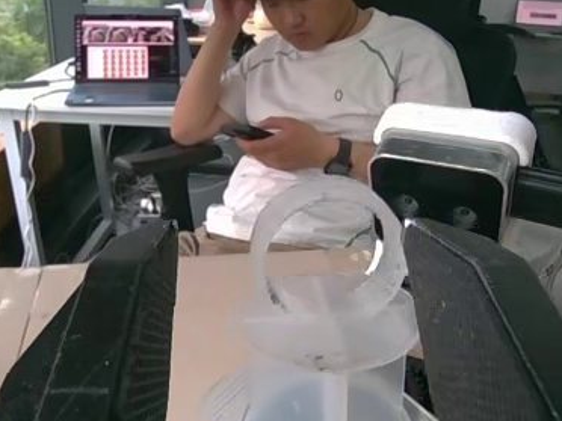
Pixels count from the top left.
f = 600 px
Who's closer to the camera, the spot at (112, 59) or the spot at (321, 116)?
The spot at (321, 116)

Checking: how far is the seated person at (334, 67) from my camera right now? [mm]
1066 mm

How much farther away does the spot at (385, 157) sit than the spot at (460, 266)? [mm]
97 mm

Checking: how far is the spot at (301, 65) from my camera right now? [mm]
1096 mm

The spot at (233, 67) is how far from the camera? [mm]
1220 mm

